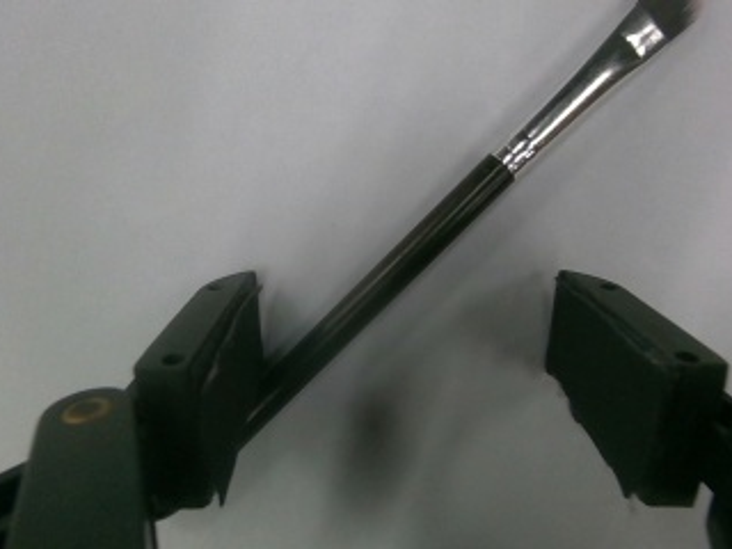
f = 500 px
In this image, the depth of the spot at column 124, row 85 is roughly 10.0 cm.
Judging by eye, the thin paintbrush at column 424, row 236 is 10.3 cm from the camera.
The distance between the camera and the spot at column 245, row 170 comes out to 10.2 cm.
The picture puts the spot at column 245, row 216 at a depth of 10.3 cm.
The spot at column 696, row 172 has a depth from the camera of 10.4 cm.
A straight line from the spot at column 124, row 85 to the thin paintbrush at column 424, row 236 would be 6.9 cm long.
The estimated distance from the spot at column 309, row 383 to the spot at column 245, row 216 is 3.8 cm.
